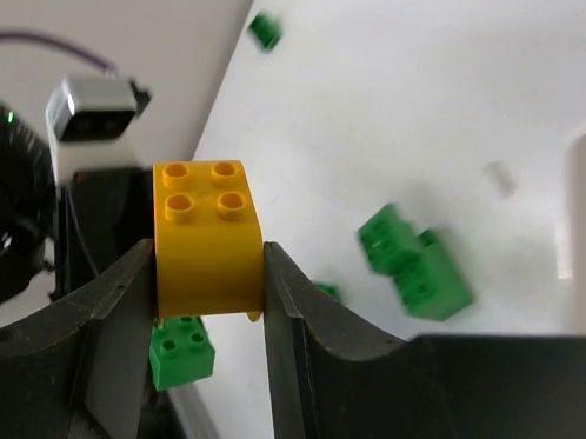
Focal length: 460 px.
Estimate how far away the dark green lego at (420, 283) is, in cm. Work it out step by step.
True span ≈ 4.3 cm
Edge pixels: (400, 296), (454, 263)
Span in pixels = √((454 − 400)² + (296 − 263)²) = 63 px
Depth = focal length × true span ÷ span in pixels = 460 × 4.3 ÷ 63 = 31.4 cm
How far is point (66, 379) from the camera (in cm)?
6.4
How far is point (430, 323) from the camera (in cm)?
34.1
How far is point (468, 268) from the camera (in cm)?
32.6
